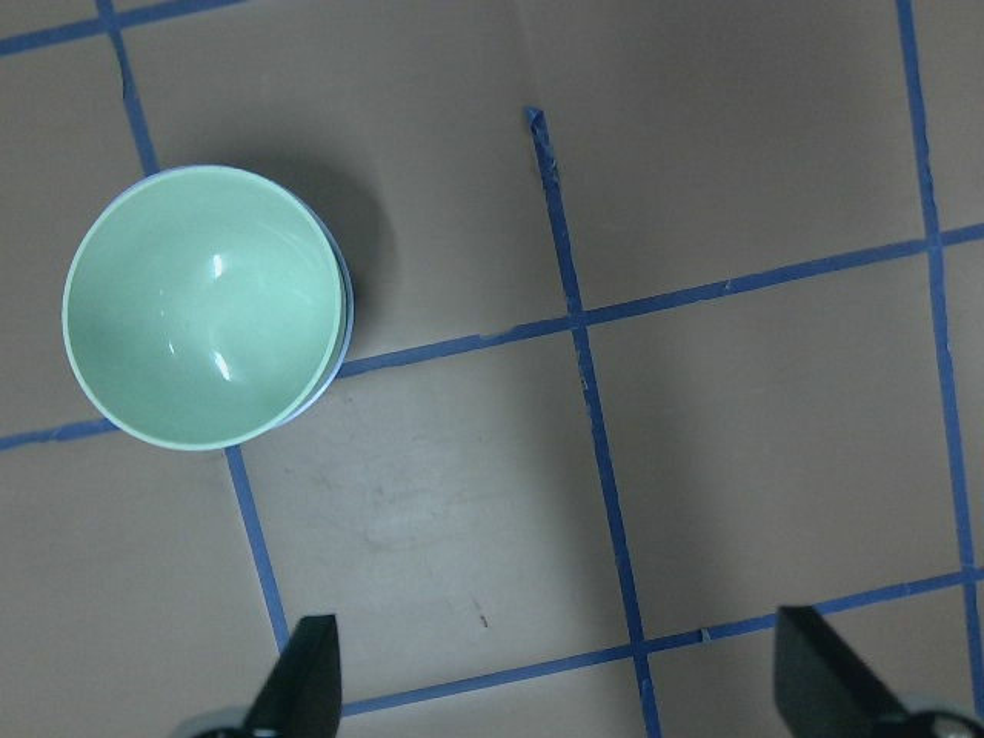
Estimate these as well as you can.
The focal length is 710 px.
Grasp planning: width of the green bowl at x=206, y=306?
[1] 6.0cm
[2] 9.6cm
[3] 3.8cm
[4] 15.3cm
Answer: 4
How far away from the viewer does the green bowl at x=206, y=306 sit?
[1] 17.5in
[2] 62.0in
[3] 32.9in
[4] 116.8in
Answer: 1
